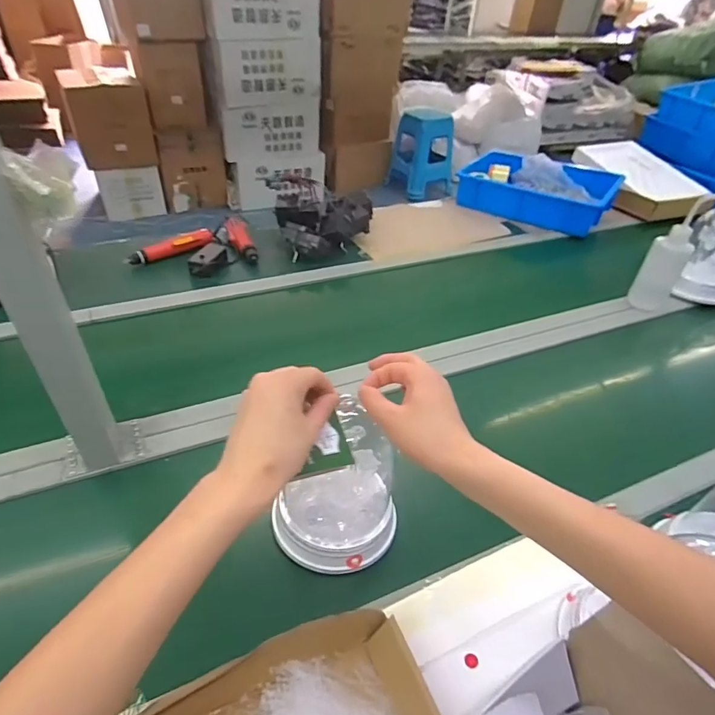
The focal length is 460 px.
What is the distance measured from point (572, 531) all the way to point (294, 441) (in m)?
0.21

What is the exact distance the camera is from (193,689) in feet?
1.20

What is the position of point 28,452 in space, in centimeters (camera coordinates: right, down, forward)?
(-46.0, 13.4, 60.7)

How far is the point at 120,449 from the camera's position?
61.8 centimetres

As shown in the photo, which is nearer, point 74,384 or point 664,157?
point 74,384

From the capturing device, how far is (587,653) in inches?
14.60

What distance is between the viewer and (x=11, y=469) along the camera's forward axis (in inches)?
23.57

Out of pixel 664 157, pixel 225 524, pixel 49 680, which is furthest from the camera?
pixel 664 157

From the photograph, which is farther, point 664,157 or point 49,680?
point 664,157

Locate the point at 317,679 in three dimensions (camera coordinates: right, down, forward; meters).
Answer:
(-0.038, 0.304, 0.399)

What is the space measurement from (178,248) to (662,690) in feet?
3.64

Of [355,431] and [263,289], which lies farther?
[263,289]

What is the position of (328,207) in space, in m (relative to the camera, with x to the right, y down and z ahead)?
(-0.072, -0.342, 1.114)

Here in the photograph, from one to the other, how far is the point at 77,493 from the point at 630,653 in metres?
0.67

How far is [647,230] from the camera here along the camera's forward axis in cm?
141.8

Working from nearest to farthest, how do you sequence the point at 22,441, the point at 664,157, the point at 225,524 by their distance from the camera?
1. the point at 225,524
2. the point at 22,441
3. the point at 664,157

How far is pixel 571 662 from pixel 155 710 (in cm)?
35.8

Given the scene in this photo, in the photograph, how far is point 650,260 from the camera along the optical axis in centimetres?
101.4

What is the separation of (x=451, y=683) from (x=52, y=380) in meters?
0.53

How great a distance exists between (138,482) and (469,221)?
1100mm

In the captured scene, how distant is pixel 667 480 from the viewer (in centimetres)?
83.1

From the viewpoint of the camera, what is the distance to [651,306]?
3.469 ft

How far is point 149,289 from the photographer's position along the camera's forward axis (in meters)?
1.07
